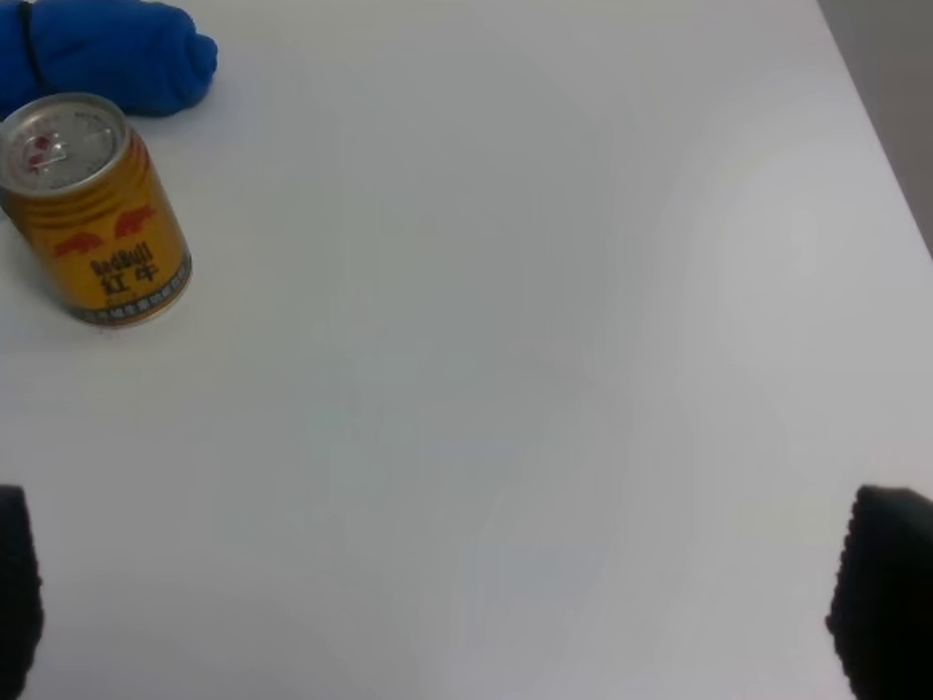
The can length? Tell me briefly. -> 108 mm end to end.
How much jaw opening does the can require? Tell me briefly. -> 63 mm, roughly.
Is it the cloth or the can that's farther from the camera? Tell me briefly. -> The cloth is further.
